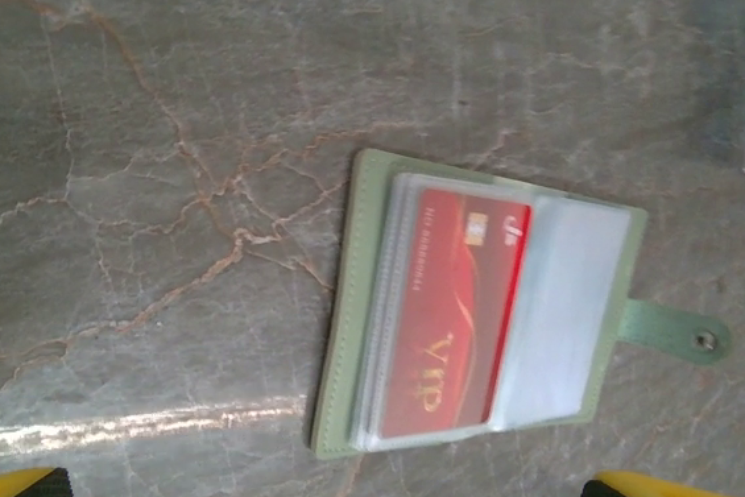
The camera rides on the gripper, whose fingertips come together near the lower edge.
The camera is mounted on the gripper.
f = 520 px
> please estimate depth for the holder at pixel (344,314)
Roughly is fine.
17 cm
